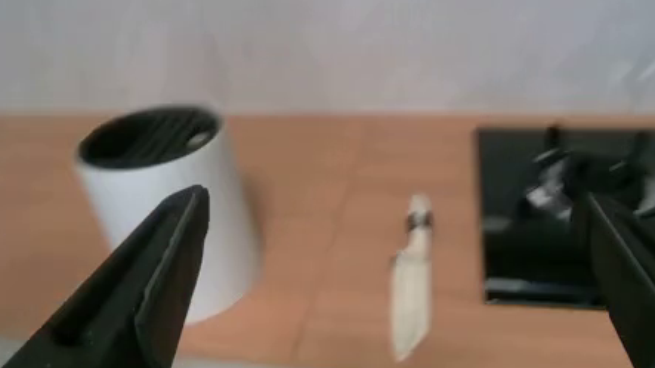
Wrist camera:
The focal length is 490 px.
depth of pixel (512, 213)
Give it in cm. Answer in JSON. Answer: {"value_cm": 60.6}
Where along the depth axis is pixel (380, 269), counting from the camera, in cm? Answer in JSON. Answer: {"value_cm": 55.1}
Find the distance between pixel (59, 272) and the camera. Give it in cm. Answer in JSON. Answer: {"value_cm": 62.0}
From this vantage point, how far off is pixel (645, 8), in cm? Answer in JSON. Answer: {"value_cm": 72.0}
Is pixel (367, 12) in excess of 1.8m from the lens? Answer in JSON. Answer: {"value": false}
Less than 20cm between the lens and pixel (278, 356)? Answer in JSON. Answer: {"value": false}
